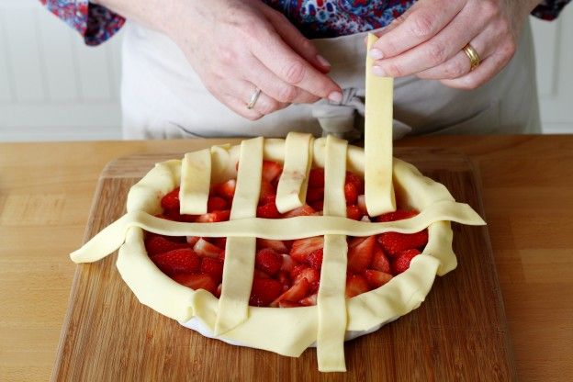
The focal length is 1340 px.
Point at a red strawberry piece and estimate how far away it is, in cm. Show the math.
Location: (402, 241)
Endpoints: (380, 243), (427, 238)
Apparent span = √((427 − 380)² + (243 − 238)²) = 47 px
True span ≈ 3.8 cm
Distance = focal length × true span ÷ apparent span = 1340 × 3.8 ÷ 47 = 108.3 cm
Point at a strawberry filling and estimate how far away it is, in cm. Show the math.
Location: (283, 257)
Endpoints: (145, 243), (423, 246)
Apparent span = √((423 − 145)² + (246 − 243)²) = 278 px
True span ≈ 22.1 cm
Distance = focal length × true span ÷ apparent span = 1340 × 22.1 ÷ 278 = 106.5 cm
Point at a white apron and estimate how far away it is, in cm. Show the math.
Location: (415, 99)
Endpoints: (121, 92), (536, 103)
Apparent span = √((536 − 121)² + (103 − 92)²) = 415 px
True span ≈ 40.4 cm
Distance = focal length × true span ÷ apparent span = 1340 × 40.4 ÷ 415 = 130.4 cm
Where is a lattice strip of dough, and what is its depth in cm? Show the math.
Location: (333, 264)
Endpoints: (330, 369), (335, 138)
Apparent span = √((335 − 330)² + (369 − 138)²) = 231 px
True span ≈ 17.7 cm
Distance = focal length × true span ÷ apparent span = 1340 × 17.7 ÷ 231 = 102.7 cm
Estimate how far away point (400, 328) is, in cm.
103.9
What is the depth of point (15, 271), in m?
1.13
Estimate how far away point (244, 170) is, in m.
1.13
